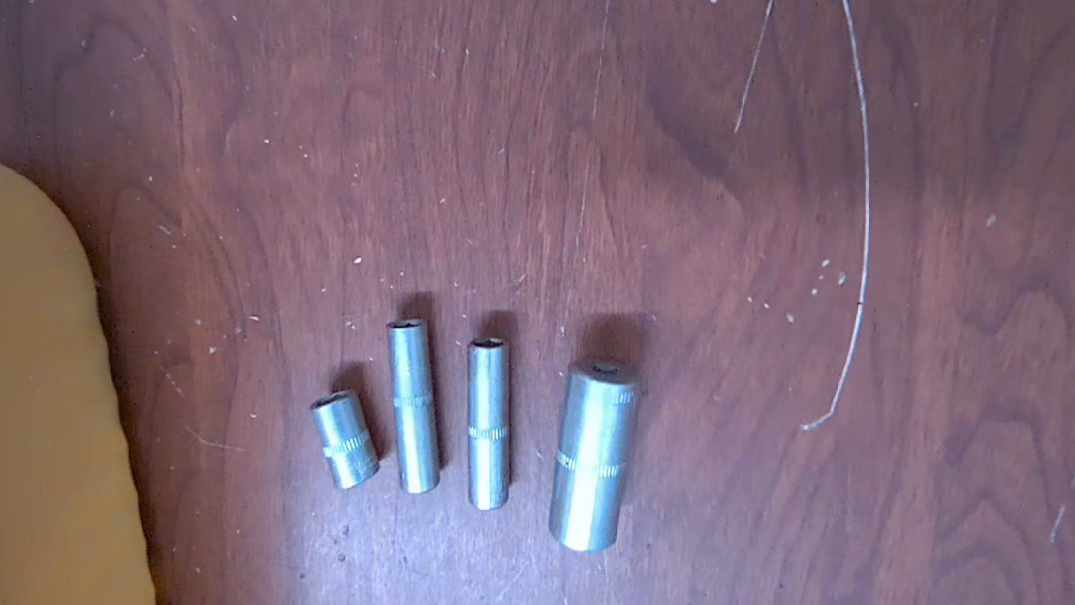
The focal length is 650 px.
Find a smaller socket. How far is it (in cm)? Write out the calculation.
Position in the image: (339, 411)
Edges: (330, 395), (359, 483)
Apparent size = sqrt((359 - 330)^2 + (483 - 395)^2) = 93 px
Physical size: about 2.5 cm
Depth = focal length * physical size / apparent size = 650 * 2.5 / 93 = 17.5 cm
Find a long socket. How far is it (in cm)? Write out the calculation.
Position in the image: (417, 431)
Edges: (407, 319), (420, 492)
Apparent size = sqrt((420 - 407)^2 + (492 - 319)^2) = 173 px
Physical size: about 4.8 cm
Depth = focal length * physical size / apparent size = 650 * 4.8 / 173 = 18.0 cm
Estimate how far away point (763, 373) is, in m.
0.180
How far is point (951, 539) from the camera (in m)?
0.181
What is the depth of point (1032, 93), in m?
0.161
